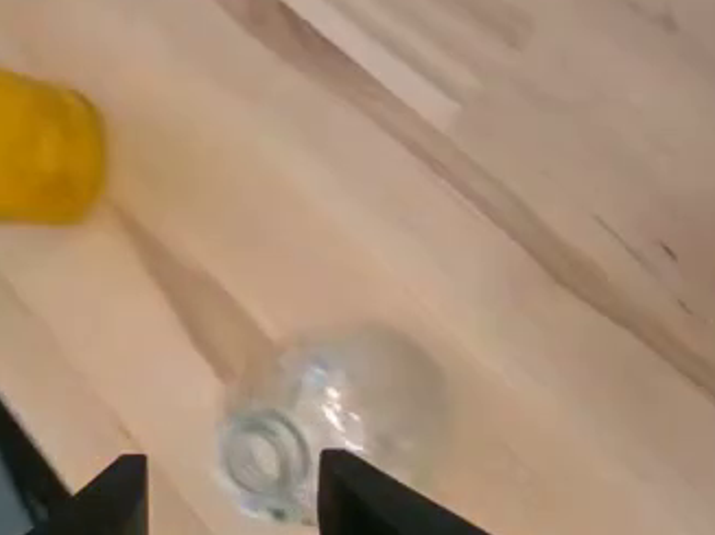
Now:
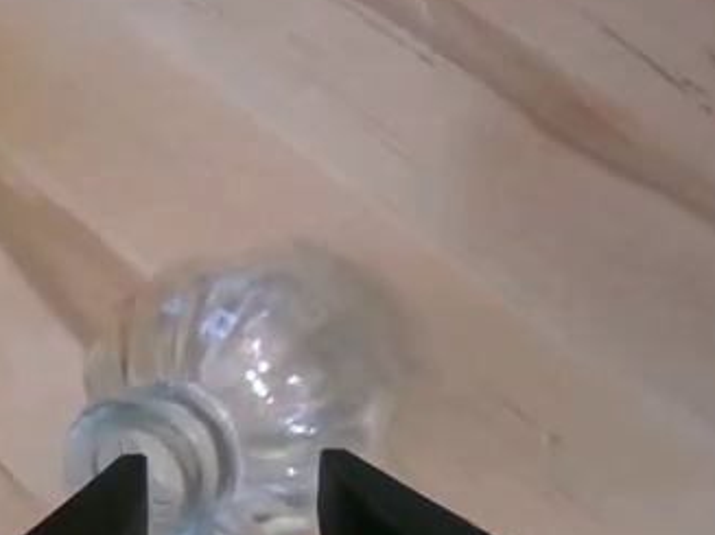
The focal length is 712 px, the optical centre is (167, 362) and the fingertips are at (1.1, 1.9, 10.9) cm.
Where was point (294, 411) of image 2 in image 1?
[355, 436]
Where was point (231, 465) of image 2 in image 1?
[311, 458]
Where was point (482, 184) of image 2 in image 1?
[506, 305]
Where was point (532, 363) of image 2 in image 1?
[528, 426]
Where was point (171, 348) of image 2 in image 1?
[280, 387]
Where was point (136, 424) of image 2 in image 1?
[261, 433]
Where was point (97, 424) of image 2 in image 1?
[234, 431]
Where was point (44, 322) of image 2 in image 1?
[194, 358]
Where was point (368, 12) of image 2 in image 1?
[440, 181]
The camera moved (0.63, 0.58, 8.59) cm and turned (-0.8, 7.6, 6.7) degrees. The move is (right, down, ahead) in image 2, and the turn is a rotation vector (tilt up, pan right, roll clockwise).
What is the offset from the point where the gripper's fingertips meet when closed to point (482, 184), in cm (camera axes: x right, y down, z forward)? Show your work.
Same point in image 1: (506, 305)
Lens distortion: small
With the camera's turn undone = (506, 305) rotated by (0.8, -7.6, -6.7) degrees = (388, 266)
Shift in x = 388 - 482 = -94 px
Pixels from centre = 388 - 167 = 221 px
Depth = (focal length * move right - pixels from centre * move ahead) / shift = (712 * 0.63 - 221 * 8.59) / (-94) = (448.56 - 1898.39) / (-94) = -1449.83 / (-94) = 15.4 cm
Right of the camera = (x - centre x) * depth / focal length = (482 - 167) * 15.4 / 712 = 6.8 cm
Down from the camera = (y - centre y) * depth / focal length = (184 - 362) * 15.4 / 712 = -3.9 cm
From the fingertips = (right, down, depth) - fingertips = (6.8, -3.9, 15.4) - (1.1, 1.9, 10.9) = (5.7, -5.8, 4.5) cm
Between the fingers? no
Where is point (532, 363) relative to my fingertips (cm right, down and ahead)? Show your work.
Same point in image 1: (528, 426)
Lens distortion: small
With the camera's turn undone = (528, 426) rotated by (0.8, -7.6, -6.7) degrees = (420, 378)
Shift in x = 420 - 532 = -112 px
Pixels from centre = 420 - 167 = 253 px
Depth = (focal length * move right - pixels from centre * move ahead) / shift = (712 * 0.63 - 253 * 8.59) / (-112) = (448.56 - 2173.27) / (-112) = -1724.71 / (-112) = 15.4 cm
Right of the camera = (x - centre x) * depth / focal length = (532 - 167) * 15.4 / 712 = 7.9 cm
Down from the camera = (y - centre y) * depth / focal length = (363 - 362) * 15.4 / 712 = 0.0 cm
From the fingertips = (right, down, depth) - fingertips = (7.9, 0.0, 15.4) - (1.1, 1.9, 10.9) = (6.8, -1.9, 4.5) cm
Between the fingers? no
